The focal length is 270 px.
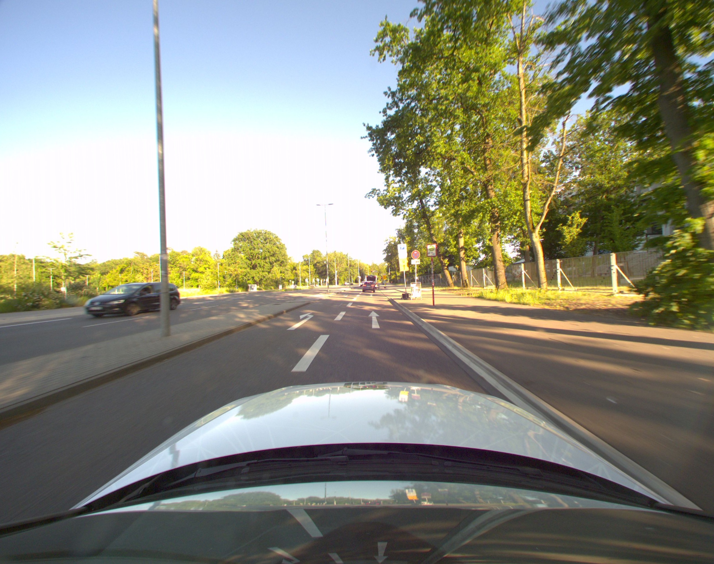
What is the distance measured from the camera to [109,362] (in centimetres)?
457

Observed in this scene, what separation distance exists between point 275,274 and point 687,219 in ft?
261

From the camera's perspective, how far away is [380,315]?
1127cm

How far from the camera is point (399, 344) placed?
6279mm

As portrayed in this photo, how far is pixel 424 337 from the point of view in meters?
6.87

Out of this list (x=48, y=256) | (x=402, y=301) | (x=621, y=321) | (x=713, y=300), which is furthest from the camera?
(x=48, y=256)

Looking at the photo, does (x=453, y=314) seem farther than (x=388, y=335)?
Yes

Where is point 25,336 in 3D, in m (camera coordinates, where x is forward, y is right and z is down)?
(7.80, -9.82, 1.61)

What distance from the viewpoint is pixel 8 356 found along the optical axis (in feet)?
18.4

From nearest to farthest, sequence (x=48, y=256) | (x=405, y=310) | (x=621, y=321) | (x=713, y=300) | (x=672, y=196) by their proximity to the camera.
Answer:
(x=713, y=300)
(x=672, y=196)
(x=621, y=321)
(x=405, y=310)
(x=48, y=256)

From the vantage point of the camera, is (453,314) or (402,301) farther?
(402,301)

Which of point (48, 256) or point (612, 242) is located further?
point (612, 242)

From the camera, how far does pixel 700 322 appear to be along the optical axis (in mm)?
5740

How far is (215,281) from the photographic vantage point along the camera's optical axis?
4655 centimetres

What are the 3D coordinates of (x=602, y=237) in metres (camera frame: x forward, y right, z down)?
(25.58, 23.03, -4.06)

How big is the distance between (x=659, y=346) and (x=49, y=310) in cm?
2649

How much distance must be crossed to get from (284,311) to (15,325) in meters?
9.95

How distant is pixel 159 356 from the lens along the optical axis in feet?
17.3

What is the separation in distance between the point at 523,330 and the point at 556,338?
90 centimetres

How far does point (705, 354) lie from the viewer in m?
3.98

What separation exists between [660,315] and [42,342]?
1514 centimetres

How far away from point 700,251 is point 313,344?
29.1ft

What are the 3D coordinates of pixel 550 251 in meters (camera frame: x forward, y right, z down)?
(35.56, 25.04, -3.74)
